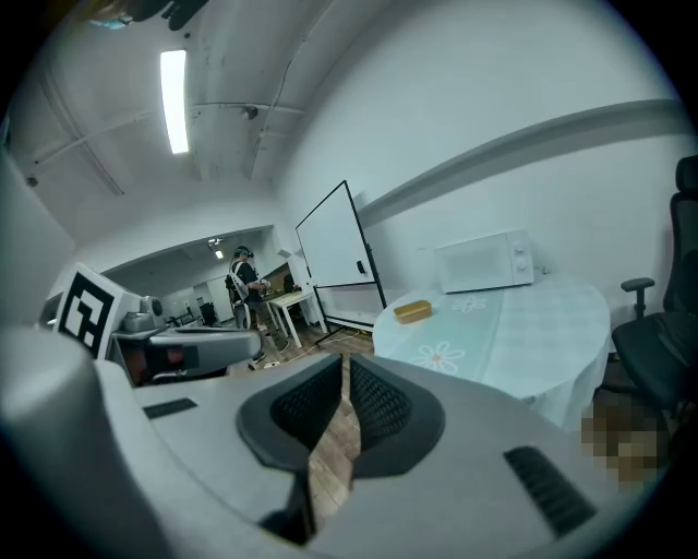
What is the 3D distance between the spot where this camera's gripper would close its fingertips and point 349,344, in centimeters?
214.3

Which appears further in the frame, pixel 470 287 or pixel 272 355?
pixel 272 355

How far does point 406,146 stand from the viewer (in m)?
0.92

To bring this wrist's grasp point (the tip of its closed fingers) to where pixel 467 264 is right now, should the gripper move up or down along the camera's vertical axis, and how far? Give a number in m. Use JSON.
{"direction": "up", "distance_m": 0.112}

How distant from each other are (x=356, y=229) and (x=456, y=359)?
1.16 meters

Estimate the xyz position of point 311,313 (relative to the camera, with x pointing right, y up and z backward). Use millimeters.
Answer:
(-695, -688, -2989)

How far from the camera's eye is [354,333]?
2339mm

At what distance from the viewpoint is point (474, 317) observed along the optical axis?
516 mm

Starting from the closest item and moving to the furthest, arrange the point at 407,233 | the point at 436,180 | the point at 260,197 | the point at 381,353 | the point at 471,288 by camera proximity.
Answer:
the point at 381,353 < the point at 471,288 < the point at 436,180 < the point at 407,233 < the point at 260,197

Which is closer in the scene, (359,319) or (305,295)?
(359,319)

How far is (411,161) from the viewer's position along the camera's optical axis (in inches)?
36.69

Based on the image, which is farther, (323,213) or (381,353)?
(323,213)

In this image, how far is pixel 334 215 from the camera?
4.864 ft

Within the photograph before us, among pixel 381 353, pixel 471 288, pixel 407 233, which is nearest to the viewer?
pixel 381 353

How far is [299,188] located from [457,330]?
7.942ft

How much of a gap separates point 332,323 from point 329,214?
1.95m

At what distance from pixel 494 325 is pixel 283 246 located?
303.8 cm

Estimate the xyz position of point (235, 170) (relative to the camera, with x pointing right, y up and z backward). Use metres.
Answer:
(-2.133, 1.996, -2.413)

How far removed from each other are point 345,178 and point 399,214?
634 mm

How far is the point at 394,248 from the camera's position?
1.45 m

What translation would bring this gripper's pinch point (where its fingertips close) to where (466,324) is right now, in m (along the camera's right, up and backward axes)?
(0.423, -0.116, -0.392)

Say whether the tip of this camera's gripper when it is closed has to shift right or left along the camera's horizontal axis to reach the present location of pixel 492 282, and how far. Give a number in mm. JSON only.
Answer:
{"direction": "right", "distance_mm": 673}

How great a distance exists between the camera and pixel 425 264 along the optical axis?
4.147 feet

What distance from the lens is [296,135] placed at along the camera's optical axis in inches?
71.18

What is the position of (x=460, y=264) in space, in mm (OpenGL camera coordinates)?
(545, 60, -708)

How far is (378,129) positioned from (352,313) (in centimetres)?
209.3

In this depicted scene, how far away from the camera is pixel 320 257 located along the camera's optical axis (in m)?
1.91
